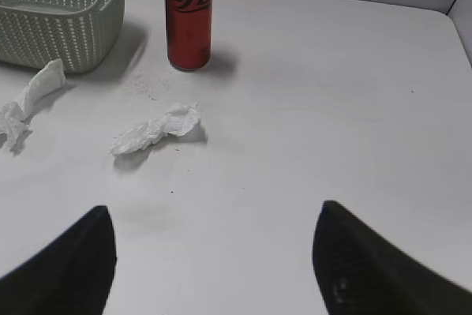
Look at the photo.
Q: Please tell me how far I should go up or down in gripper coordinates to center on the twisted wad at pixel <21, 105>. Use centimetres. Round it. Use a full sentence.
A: The up/down move of the end effector in its own frame that lines it up with the twisted wad at pixel <21, 105> is 6 cm down.
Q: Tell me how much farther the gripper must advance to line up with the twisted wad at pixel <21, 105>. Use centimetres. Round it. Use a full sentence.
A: The approach depth from the fingertips to the twisted wad at pixel <21, 105> is about 33 cm.
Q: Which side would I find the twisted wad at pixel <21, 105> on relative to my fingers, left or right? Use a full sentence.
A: To bring the tool in line with the twisted wad at pixel <21, 105>, nudge it left.
